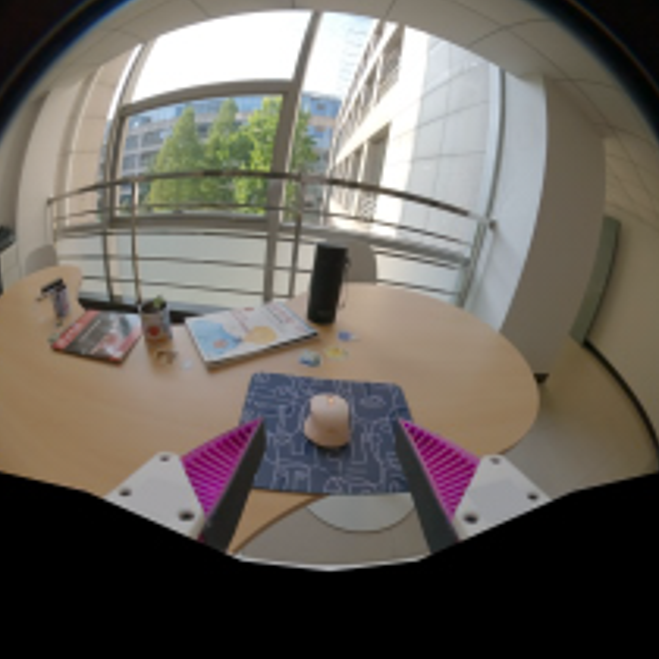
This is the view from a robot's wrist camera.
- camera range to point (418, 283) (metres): 2.15
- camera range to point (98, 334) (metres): 0.51
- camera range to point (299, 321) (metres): 0.72
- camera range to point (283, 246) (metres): 1.83
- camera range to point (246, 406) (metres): 0.45
